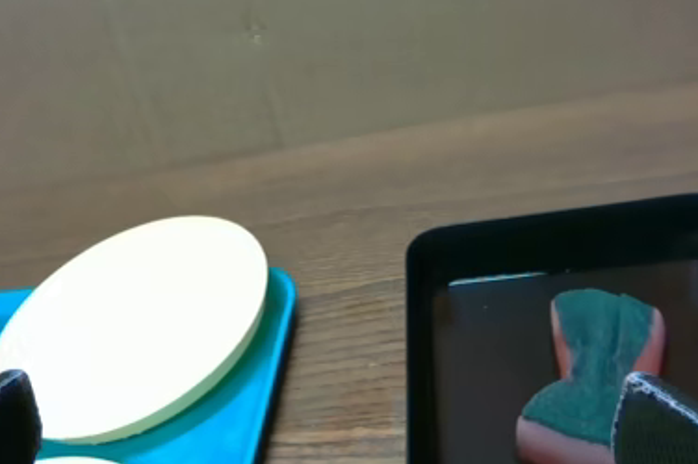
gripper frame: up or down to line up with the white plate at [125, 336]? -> down
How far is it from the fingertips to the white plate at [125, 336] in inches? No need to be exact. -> 13 inches
